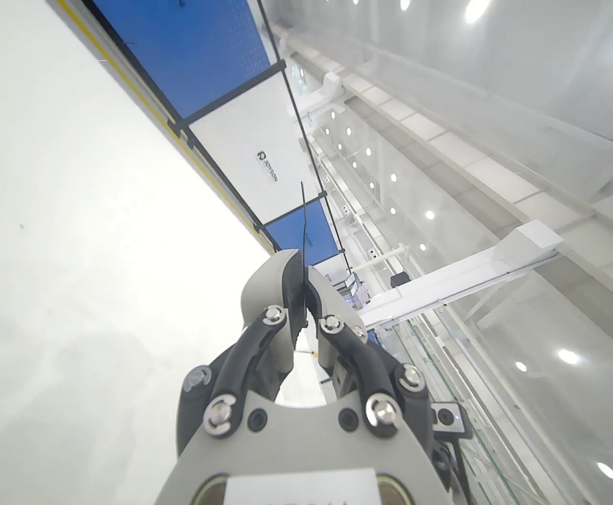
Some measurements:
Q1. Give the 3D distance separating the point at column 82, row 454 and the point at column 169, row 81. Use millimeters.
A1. 2213 mm or so.

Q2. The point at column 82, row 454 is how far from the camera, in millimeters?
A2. The camera is 112 mm from the point at column 82, row 454.

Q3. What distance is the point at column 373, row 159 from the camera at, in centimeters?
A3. Roughly 638.6 cm from the viewpoint.

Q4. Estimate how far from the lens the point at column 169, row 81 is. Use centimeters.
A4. The camera is 154.7 cm from the point at column 169, row 81.

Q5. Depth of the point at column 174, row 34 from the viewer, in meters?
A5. Its depth is about 1.386 m.

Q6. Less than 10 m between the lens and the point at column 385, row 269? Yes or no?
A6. Yes.

